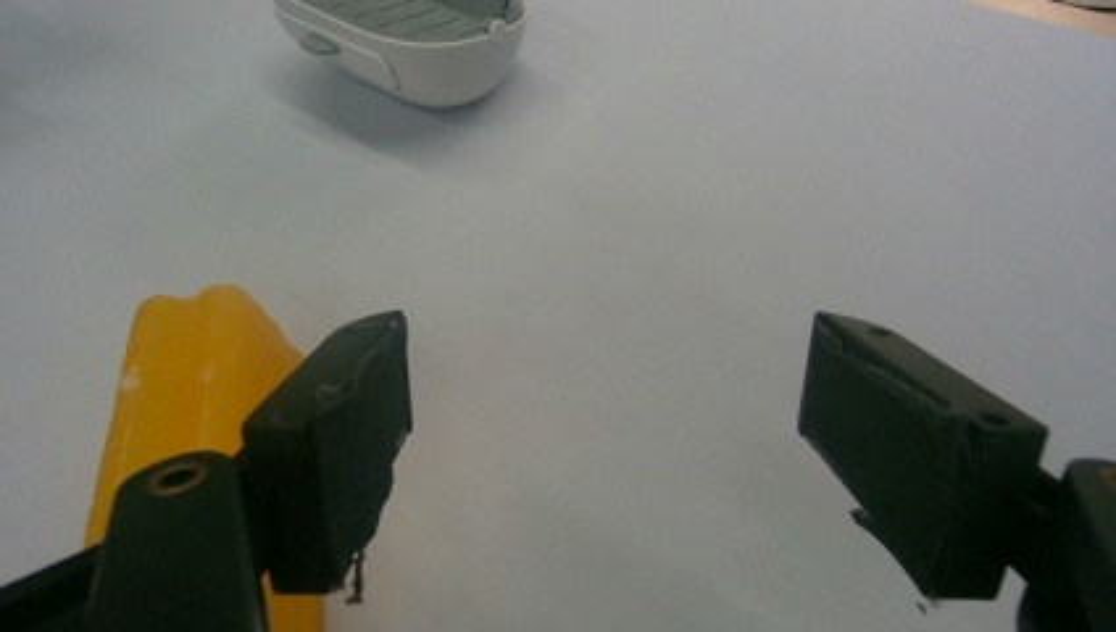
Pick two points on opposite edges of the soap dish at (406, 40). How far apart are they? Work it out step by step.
True size ≈ 9.2 cm
Opposite edges: (314, 53), (514, 53)
Size in pixels = 514 − 314 = 200 px
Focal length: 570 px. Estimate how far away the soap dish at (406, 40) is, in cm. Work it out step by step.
Depth = focal length × true size / size in pixels = 570 × 9.2 / 200 = 26.2 cm
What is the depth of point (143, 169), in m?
0.287
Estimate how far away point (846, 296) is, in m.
0.224
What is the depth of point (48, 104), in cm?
32.0
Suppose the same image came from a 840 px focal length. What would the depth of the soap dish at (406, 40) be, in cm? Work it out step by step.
Depth = focal length × true size / size in pixels = 840 × 9.2 / 200 = 38.6 cm
